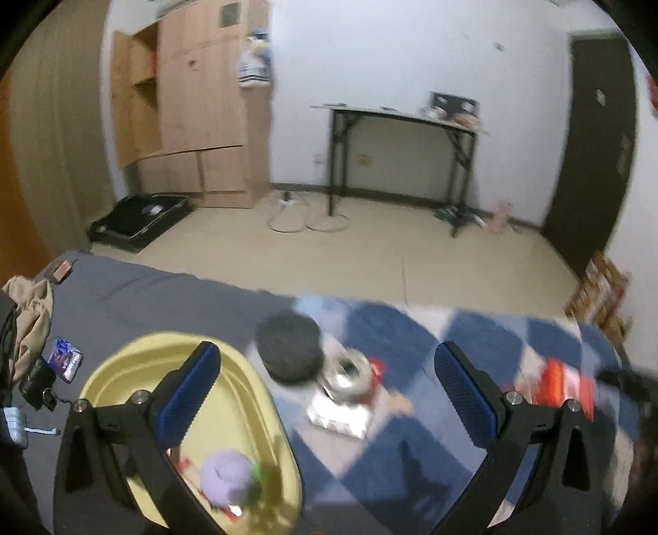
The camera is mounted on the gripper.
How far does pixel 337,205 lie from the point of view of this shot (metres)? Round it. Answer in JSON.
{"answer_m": 1.8}
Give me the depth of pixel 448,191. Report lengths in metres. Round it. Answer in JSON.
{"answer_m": 1.8}
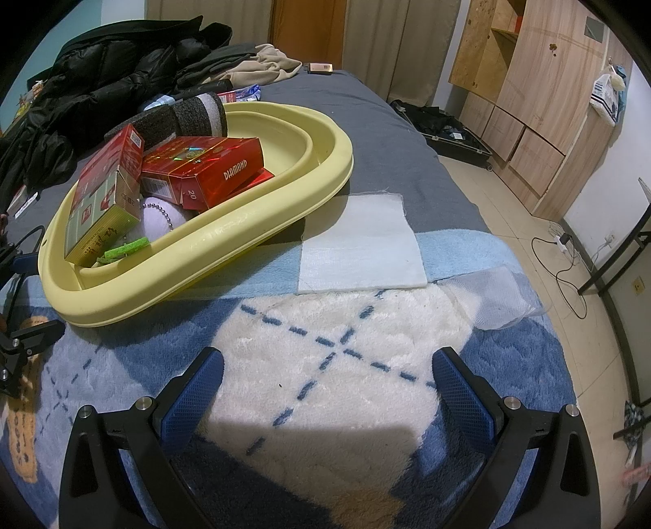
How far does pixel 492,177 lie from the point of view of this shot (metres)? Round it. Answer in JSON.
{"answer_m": 1.3}
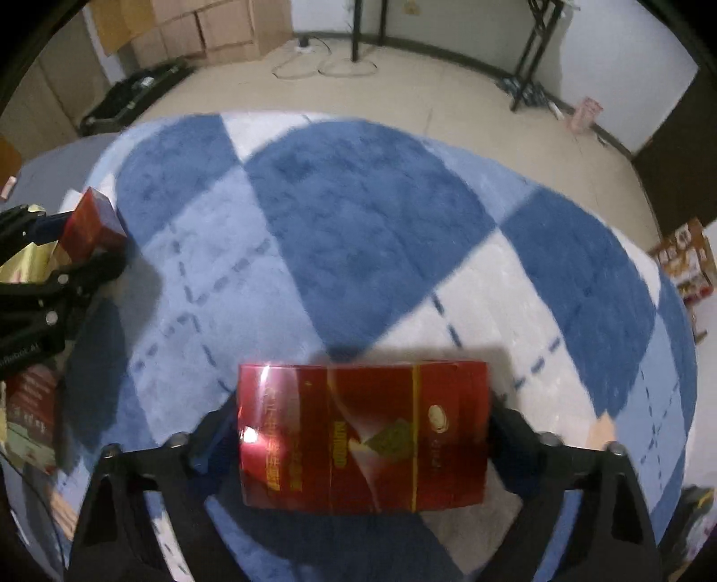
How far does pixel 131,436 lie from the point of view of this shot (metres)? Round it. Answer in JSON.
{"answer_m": 0.1}
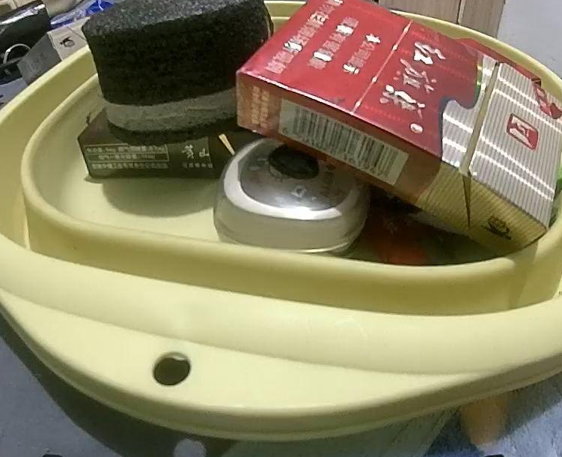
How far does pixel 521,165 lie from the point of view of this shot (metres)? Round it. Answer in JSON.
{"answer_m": 0.1}
